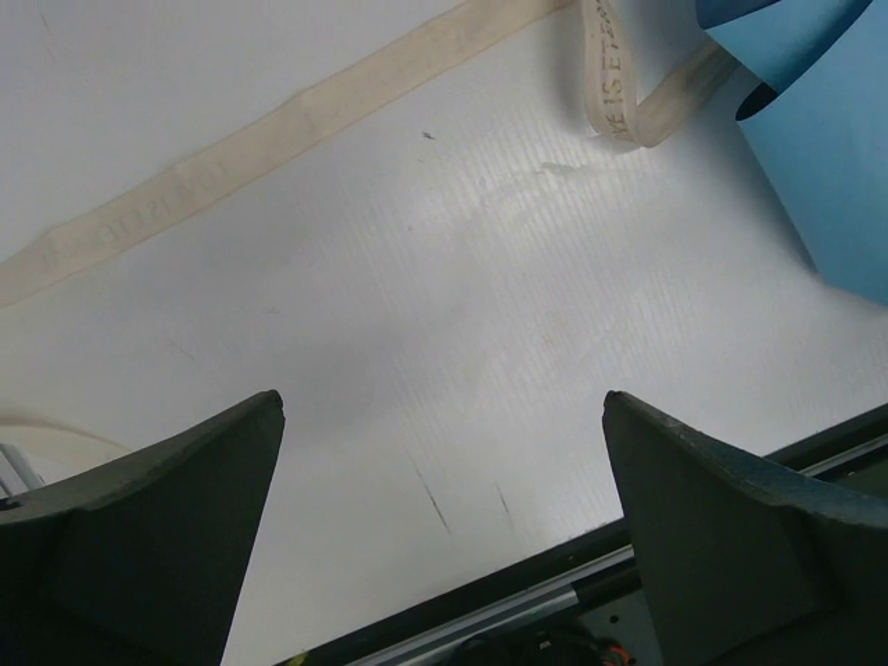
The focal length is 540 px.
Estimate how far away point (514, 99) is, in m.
0.292
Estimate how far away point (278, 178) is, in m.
0.289
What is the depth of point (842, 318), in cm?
34.3
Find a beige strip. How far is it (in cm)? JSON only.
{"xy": [469, 28], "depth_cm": 28.2}
